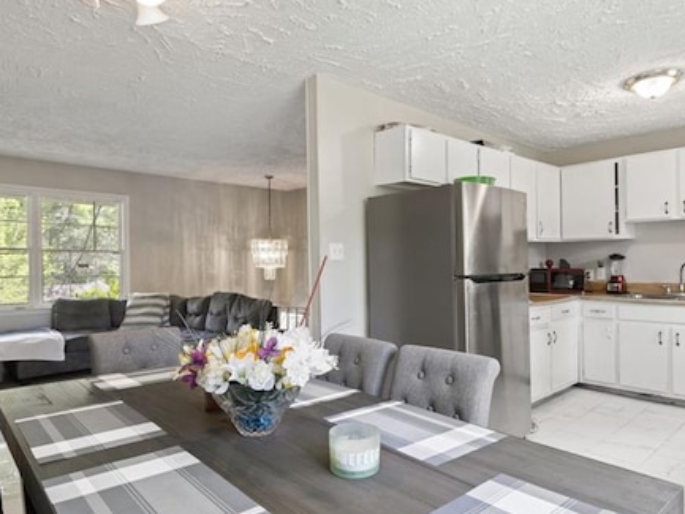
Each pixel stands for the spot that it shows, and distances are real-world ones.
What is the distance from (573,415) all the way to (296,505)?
3.28 metres

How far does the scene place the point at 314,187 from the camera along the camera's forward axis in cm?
314

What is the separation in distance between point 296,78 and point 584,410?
328 centimetres

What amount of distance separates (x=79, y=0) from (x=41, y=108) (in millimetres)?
1865

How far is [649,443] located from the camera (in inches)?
116

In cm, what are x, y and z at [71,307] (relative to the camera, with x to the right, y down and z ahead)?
(-303, 58, 565)

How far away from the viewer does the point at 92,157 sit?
18.1ft

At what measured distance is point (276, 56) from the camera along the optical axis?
2.82m

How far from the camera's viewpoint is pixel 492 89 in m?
3.25

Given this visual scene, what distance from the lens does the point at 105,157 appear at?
18.1 ft

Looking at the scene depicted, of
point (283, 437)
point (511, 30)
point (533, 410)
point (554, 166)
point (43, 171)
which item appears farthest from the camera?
point (43, 171)

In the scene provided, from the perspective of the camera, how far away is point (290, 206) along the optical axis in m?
7.84

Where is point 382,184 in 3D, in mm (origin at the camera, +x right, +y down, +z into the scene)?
(287, -506, 3371)

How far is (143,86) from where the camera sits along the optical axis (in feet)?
11.0

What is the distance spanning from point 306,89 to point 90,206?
13.0ft

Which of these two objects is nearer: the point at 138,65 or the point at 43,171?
the point at 138,65

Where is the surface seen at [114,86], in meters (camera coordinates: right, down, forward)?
(-1.49, -1.12, 3.35)

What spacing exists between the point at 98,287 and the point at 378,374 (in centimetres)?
515

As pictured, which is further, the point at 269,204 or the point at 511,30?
the point at 269,204

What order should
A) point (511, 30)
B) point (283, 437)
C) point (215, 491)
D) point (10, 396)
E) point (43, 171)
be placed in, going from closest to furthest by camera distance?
point (215, 491), point (283, 437), point (10, 396), point (511, 30), point (43, 171)

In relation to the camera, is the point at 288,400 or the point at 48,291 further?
the point at 48,291

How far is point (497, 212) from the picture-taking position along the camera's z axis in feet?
9.74

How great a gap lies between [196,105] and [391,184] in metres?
1.59
